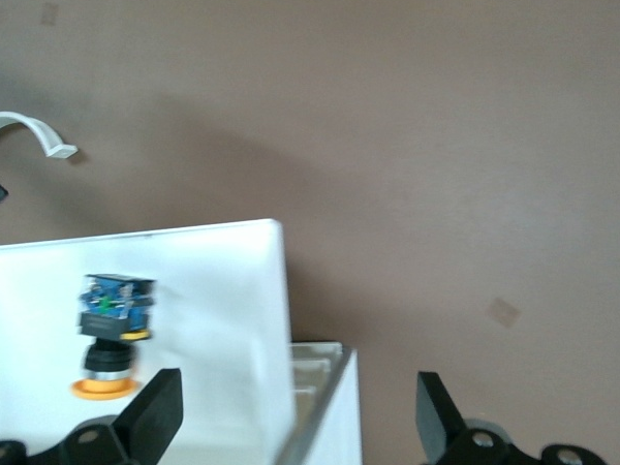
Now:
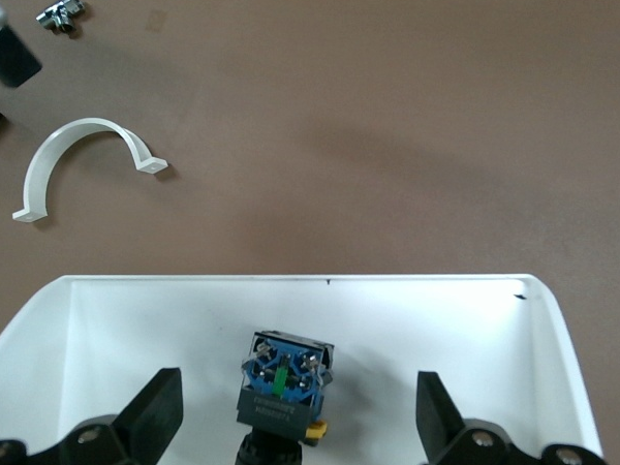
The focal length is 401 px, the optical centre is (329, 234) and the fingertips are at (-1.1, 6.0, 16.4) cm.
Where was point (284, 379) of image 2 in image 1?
[108, 303]
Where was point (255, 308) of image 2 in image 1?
[102, 258]
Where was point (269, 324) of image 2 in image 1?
[109, 269]
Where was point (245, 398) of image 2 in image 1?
[83, 318]
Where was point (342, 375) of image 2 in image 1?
[165, 300]
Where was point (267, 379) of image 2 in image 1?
[97, 304]
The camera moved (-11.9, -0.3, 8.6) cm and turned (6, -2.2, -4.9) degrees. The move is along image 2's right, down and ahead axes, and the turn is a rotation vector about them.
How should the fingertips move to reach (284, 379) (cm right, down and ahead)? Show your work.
Same point in image 1: (108, 303)
Lens distortion: small
Corrected for the turn = (108, 303) rotated by (-6, 2.2, 4.9) degrees = (116, 327)
Shift in x = 116 - 284 = -168 px
Pixels from centre = 116 - 329 = -213 px
Depth = (focal length * move right - pixels from centre * move ahead) / shift = (401 * (-11.9) - (-213) * 8.6) / (-168) = (-4771.9 - (-1831.8)) / (-168) = -2940.1 / (-168) = 17.5 cm
Right of the camera = (x - centre x) * depth / focal length = (284 - 329) * 17.5 / 401 = -2.0 cm
Down from the camera = (y - centre y) * depth / focal length = (379 - 234) * 17.5 / 401 = 6.3 cm
Offset = (right, down, depth) - fingertips = (-2.0, 6.3, 17.5) - (-1.1, 6.0, 16.4) = (-0.9, 0.3, 1.1) cm
Between the fingers? maybe
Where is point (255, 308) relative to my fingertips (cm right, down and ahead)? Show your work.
Same point in image 1: (102, 258)
Lens distortion: small
Corrected for the turn = (102, 258) rotated by (-6, 2.2, 4.9) degrees = (117, 281)
Shift in x = 117 - 255 = -138 px
Pixels from centre = 117 - 329 = -212 px
Depth = (focal length * move right - pixels from centre * move ahead) / shift = (401 * (-11.9) - (-212) * 8.6) / (-138) = (-4771.9 - (-1823.2)) / (-138) = -2948.7 / (-138) = 21.4 cm
Right of the camera = (x - centre x) * depth / focal length = (255 - 329) * 21.4 / 401 = -3.9 cm
Down from the camera = (y - centre y) * depth / focal length = (308 - 234) * 21.4 / 401 = 3.9 cm
Offset = (right, down, depth) - fingertips = (-3.9, 3.9, 21.4) - (-1.1, 6.0, 16.4) = (-2.8, -2.1, 5.0) cm
Between the fingers? no
